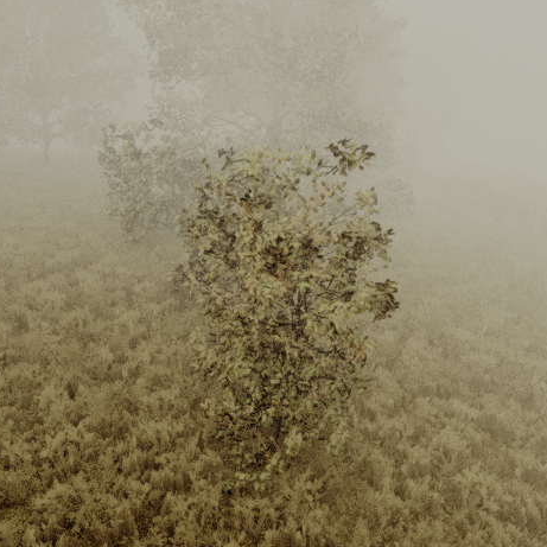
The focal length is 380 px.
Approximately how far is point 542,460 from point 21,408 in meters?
7.96

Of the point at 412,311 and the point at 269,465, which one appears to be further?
the point at 412,311

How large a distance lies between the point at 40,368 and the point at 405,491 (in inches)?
241

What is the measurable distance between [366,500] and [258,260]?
3673mm

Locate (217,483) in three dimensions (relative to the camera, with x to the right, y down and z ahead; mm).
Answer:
(-710, 2647, 5064)

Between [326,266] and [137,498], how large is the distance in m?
3.54

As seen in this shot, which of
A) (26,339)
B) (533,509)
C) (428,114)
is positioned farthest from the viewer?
(428,114)

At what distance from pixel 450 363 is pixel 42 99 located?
26.1 metres

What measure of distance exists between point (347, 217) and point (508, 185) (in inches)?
941

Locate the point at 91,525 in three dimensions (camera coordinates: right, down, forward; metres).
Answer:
(-1.97, 2.70, 4.34)

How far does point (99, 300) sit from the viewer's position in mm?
8815

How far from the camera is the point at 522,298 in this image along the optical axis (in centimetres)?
1080

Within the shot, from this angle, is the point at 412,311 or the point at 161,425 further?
the point at 412,311

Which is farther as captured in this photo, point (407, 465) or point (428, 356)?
point (428, 356)

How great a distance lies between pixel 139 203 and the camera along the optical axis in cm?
1280

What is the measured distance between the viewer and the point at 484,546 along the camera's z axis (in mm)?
4710

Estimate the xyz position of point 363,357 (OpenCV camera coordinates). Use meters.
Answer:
(0.77, 0.71, 3.32)

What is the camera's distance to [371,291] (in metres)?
3.56

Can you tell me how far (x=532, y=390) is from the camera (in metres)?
7.50

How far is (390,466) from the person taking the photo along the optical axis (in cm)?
526

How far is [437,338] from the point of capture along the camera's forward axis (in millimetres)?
9052

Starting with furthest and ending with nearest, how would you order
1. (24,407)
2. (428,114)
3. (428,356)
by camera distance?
(428,114) > (428,356) > (24,407)
